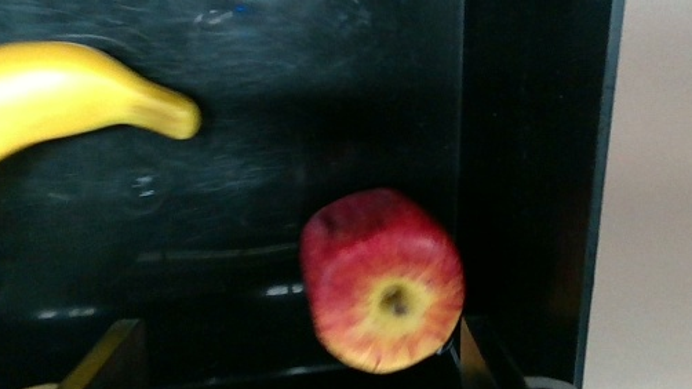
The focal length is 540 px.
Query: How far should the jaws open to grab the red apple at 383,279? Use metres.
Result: around 0.062 metres
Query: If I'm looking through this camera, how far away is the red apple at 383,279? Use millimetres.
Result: around 202 millimetres
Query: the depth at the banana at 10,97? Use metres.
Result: around 0.192 metres
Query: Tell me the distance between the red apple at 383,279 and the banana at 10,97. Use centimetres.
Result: around 15.3 centimetres
